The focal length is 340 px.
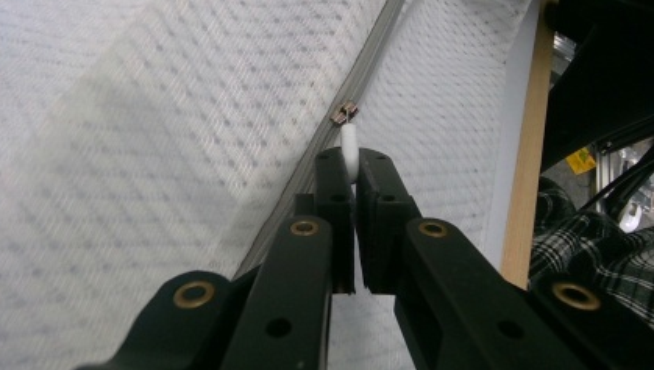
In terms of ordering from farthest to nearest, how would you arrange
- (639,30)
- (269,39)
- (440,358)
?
(639,30)
(269,39)
(440,358)

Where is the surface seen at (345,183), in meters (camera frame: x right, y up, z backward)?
(0.005, 0.000, -0.093)

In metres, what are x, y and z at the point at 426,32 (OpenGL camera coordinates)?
(0.059, 0.091, -0.200)

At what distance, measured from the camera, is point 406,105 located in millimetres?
173

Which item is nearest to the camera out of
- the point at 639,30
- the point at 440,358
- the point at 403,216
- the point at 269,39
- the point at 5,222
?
the point at 440,358

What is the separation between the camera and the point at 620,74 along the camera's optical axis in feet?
0.945

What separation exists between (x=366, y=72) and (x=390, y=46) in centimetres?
2.8

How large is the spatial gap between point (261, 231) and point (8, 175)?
3.19 inches

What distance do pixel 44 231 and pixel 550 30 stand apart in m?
0.339

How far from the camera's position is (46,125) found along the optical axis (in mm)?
114

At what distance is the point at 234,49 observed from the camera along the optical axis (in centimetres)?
15.2

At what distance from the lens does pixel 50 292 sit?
9.8 cm

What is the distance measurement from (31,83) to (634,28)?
1.126 ft

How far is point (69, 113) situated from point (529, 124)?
242 mm

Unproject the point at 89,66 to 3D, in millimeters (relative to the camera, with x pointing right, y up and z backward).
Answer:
(-90, 45, -127)

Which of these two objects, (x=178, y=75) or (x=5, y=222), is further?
(x=178, y=75)

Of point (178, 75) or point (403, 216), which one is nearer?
point (403, 216)

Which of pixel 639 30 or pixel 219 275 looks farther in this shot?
pixel 639 30

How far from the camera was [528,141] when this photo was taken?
211mm

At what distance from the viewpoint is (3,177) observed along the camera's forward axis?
0.105 meters

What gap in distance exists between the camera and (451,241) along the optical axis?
0.071 meters

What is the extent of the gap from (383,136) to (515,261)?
0.310ft

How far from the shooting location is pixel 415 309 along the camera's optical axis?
73mm
